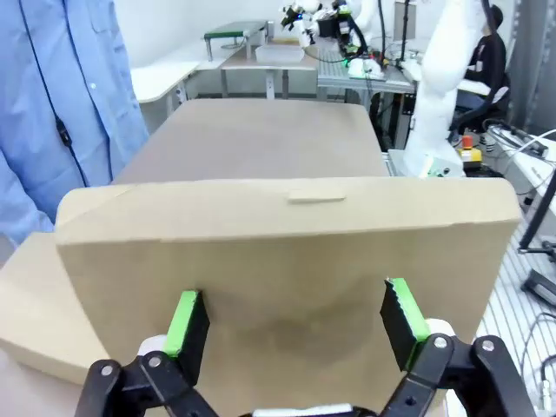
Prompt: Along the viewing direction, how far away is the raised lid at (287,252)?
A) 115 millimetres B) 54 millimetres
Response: A

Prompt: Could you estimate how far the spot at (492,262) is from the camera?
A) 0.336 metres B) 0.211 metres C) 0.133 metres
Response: C

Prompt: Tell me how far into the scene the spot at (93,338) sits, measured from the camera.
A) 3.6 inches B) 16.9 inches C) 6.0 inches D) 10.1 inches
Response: D

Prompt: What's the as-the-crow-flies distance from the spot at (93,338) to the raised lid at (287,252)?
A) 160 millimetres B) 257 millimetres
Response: B

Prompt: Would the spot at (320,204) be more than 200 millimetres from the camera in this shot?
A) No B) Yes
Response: A

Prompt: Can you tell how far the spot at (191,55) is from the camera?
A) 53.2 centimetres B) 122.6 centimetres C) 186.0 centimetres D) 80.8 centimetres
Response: C

